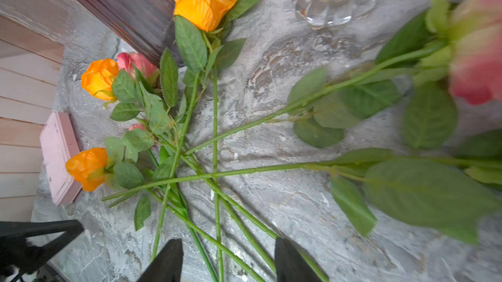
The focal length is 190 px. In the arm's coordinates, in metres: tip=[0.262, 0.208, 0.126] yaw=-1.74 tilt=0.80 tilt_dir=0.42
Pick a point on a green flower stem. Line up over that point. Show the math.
Green flower stem: at (423, 52)
Spot straight below the gripper: (287, 212)
Error right in the image: about 0.111 m
Error up in the image: about 0.119 m
Image right, in the arm's axes = (cos(yaw), sin(yaw)) = (cos(-1.74), sin(-1.74)) = (-0.168, -0.986)
Image up, in the arm's axes = (-sin(yaw), cos(yaw)) = (0.986, -0.168)
Move = error right * image right + error up * image up = 0.111 * (-0.168, -0.986) + 0.119 * (0.986, -0.168) = (0.099, -0.129) m
Goal = tip + move = (0.262, 0.208) + (0.099, -0.129) = (0.361, 0.079) m
Length of the move = sqrt(0.099^2 + (-0.129)^2) = 0.163 m
Lined up already (within 0.02 m)? 0.163 >= 0.02, so no
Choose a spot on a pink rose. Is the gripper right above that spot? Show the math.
Pink rose: at (127, 59)
Spot straight below the gripper: (287, 212)
Error right in the image: about -0.222 m
Error up in the image: about 0.199 m
Image right, in the arm's axes = (cos(yaw), sin(yaw)) = (cos(-1.74), sin(-1.74)) = (-0.168, -0.986)
Image up, in the arm's axes = (-sin(yaw), cos(yaw)) = (0.986, -0.168)
Move = error right * image right + error up * image up = -0.222 * (-0.168, -0.986) + 0.199 * (0.986, -0.168) = (0.234, 0.185) m
Goal = tip + move = (0.262, 0.208) + (0.234, 0.185) = (0.496, 0.393) m
Length of the move = sqrt(0.234^2 + 0.185^2) = 0.298 m
Lined up (within 0.02 m)? 0.298 >= 0.02, so no
